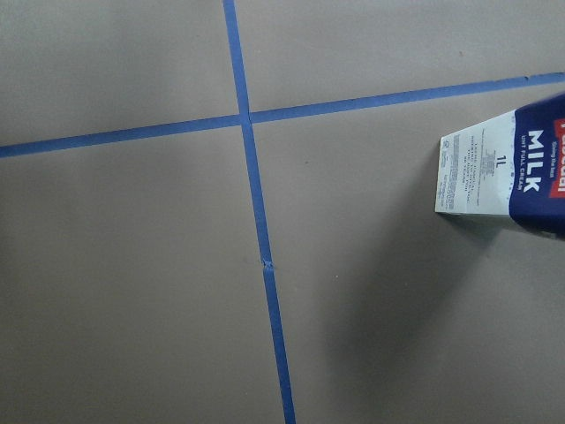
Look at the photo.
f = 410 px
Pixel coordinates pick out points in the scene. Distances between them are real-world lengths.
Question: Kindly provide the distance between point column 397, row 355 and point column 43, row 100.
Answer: The real-world distance between point column 397, row 355 and point column 43, row 100 is approximately 39.3 centimetres.

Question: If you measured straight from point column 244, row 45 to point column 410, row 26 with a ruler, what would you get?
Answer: Going straight from point column 244, row 45 to point column 410, row 26 covers 15.3 centimetres.

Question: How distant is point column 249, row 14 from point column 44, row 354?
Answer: The 3D distance between point column 44, row 354 and point column 249, row 14 comes to 35.5 centimetres.

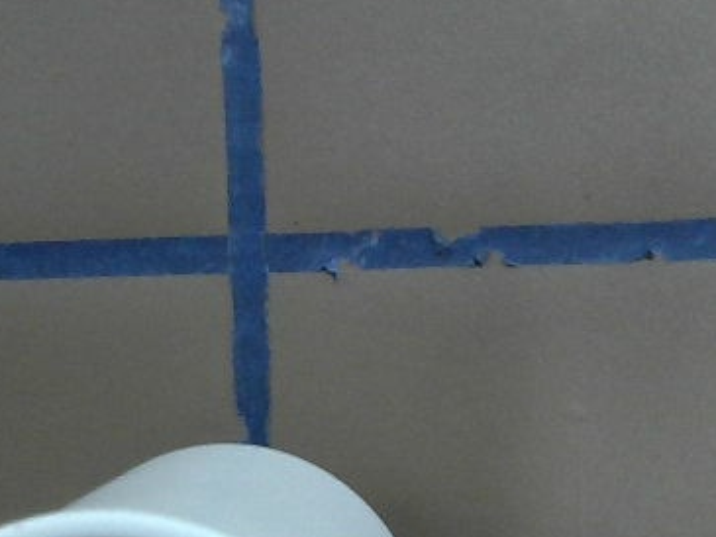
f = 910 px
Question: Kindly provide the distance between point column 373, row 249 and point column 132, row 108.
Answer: The real-world distance between point column 373, row 249 and point column 132, row 108 is approximately 7.2 centimetres.

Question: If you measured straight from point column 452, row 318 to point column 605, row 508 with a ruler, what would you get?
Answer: Going straight from point column 452, row 318 to point column 605, row 508 covers 5.8 centimetres.

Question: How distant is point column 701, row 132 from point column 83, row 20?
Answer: The 3D distance between point column 83, row 20 and point column 701, row 132 comes to 15.6 centimetres.

